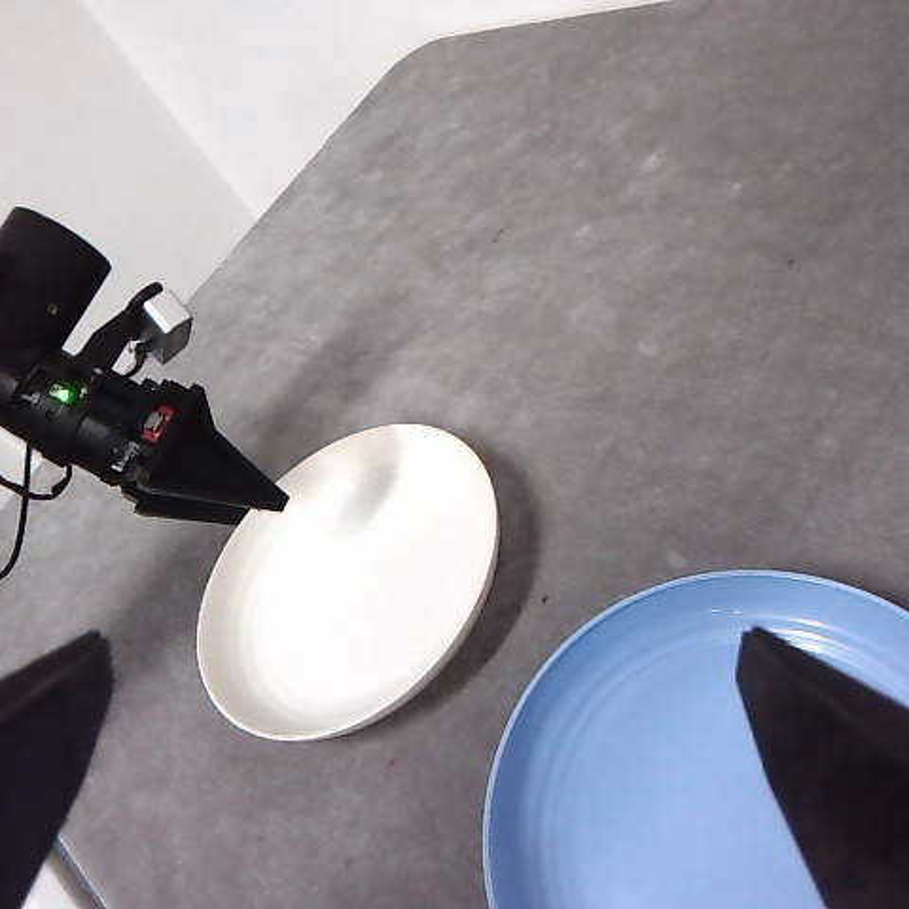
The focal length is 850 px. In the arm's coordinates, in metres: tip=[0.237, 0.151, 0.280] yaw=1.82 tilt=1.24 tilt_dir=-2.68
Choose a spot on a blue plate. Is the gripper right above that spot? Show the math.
Blue plate: pixel (731, 756)
Spot straight below the gripper: below the image
Error right in the image ≈ -0.004 m
Error up in the image ≈ 0.095 m
Image right, in the arm's axes = (cos(yaw), sin(yaw)) = (cos(1.82), sin(1.82)) = (-0.247, 0.969)
Image up, in the arm's axes = (-sin(yaw), cos(yaw)) = (-0.969, -0.247)
Move = error right × image right + error up × image up = -0.004 × (-0.247, 0.969) + 0.095 × (-0.969, -0.247) = (-0.091, -0.027) m
New position = tip + move = (0.237, 0.151) + (-0.091, -0.027) = (0.146, 0.124) m
Distance to move = √((-0.091)² + (-0.027)²) = 0.095 m
Lined up (within 0.02 m)? 0.095 ≥ 0.02, so no
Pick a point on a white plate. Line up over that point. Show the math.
White plate: pixel (351, 580)
Spot straight below the gripper: below the image
Error right in the image ≈ -0.184 m
Error up in the image ≈ 0.240 m
Image right, in the arm's axes = (cos(yaw), sin(yaw)) = (cos(1.82), sin(1.82)) = (-0.247, 0.969)
Image up, in the arm's axes = (-sin(yaw), cos(yaw)) = (-0.969, -0.247)
Move = error right × image right + error up × image up = -0.184 × (-0.247, 0.969) + 0.240 × (-0.969, -0.247) = (-0.187, -0.238) m
New position = tip + move = (0.237, 0.151) + (-0.187, -0.238) = (0.050, -0.087) m
Distance to move = √((-0.187)² + (-0.238)²) = 0.303 m
Lined up to begin with (within 0.02 m)? 0.303 ≥ 0.02, so no
